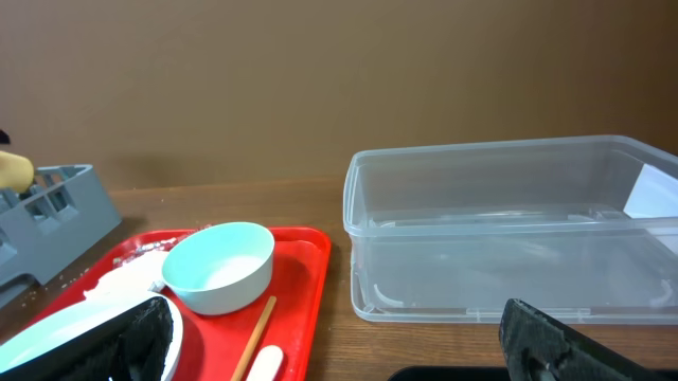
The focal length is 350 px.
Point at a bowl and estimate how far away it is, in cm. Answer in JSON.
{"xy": [217, 266], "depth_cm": 40.4}
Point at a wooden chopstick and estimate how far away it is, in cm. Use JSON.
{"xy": [244, 360], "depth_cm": 29.0}
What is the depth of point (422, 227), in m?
0.278
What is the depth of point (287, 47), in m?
0.535
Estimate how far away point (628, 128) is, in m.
0.532
